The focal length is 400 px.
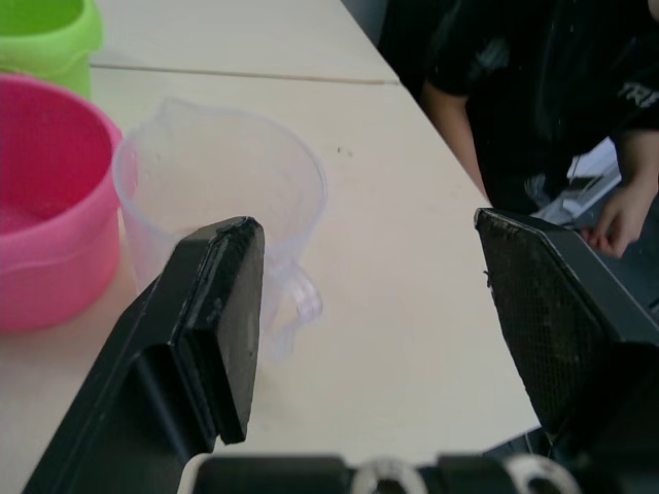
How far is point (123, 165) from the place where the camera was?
165 millimetres

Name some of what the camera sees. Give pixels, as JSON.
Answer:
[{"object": "cup", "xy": [221, 196]}]

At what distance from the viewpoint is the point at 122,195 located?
0.161m

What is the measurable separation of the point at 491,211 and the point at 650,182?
96.6cm

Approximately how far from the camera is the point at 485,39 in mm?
686

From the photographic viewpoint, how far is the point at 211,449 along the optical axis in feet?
0.221

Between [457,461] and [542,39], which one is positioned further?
[542,39]

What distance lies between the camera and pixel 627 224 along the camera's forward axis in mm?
830

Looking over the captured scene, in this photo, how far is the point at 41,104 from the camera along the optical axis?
0.218 meters

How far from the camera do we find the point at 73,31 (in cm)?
22.8

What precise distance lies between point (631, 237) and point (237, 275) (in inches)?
39.58

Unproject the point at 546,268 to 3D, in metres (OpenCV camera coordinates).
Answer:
(0.037, 0.004, 0.068)

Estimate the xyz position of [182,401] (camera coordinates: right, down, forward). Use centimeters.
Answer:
(-2.2, 2.4, 6.0)

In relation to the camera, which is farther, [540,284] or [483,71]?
[483,71]

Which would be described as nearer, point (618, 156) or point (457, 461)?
point (457, 461)

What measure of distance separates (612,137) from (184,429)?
101.3cm

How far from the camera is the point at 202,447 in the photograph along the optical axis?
0.066 meters
